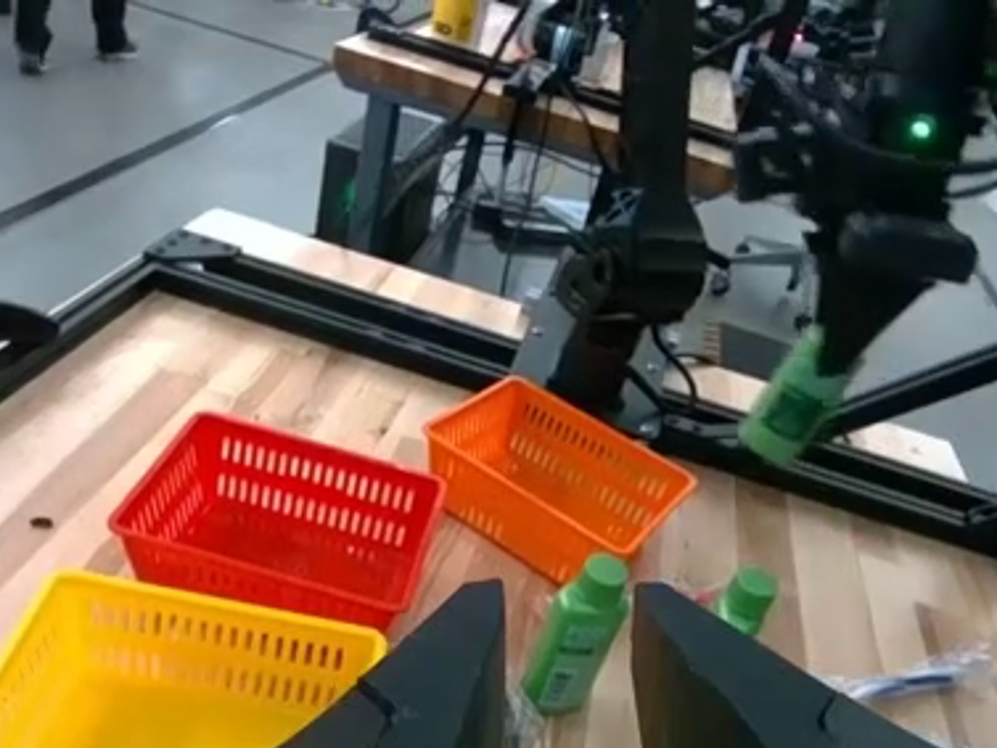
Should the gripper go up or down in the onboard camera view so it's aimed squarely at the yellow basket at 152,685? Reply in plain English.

Down, in its own frame.

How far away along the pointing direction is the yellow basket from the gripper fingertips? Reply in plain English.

Around 0.251 m to go.

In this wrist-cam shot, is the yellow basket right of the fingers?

nope

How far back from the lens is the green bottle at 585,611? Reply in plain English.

0.415 m.

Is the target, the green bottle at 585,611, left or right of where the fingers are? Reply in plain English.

From what I can see, right.

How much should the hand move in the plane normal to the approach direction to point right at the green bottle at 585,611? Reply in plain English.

It's 0.035 m to the right and 0.144 m down in the gripper's frame.

